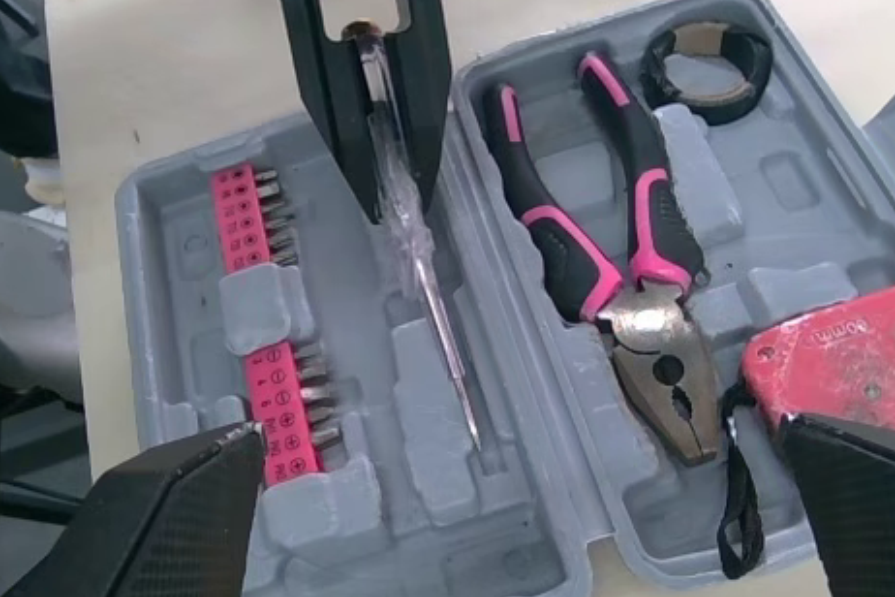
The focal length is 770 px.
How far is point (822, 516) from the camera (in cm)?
9.2
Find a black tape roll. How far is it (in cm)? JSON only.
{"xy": [700, 39], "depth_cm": 28.3}
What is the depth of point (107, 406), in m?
0.265
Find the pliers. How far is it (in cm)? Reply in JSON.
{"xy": [661, 355], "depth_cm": 22.8}
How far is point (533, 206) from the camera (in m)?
0.254
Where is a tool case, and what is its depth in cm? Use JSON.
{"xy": [429, 553], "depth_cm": 22.2}
